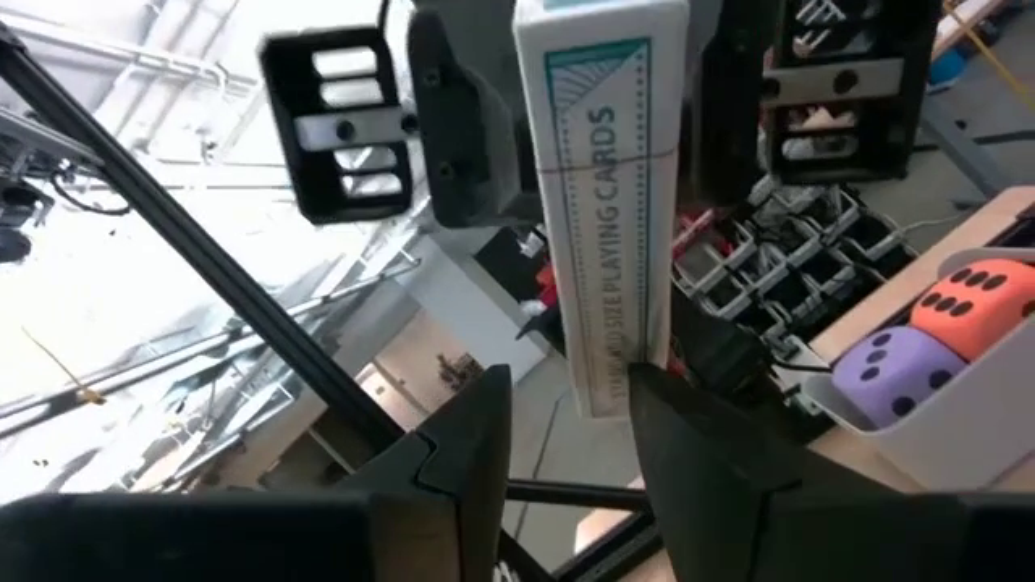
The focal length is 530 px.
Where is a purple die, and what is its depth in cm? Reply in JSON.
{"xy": [899, 364], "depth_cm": 41.6}
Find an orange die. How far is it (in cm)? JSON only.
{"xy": [979, 301], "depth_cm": 39.8}
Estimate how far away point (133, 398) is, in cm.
362.0
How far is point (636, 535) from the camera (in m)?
0.664
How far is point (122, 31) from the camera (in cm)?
233.9
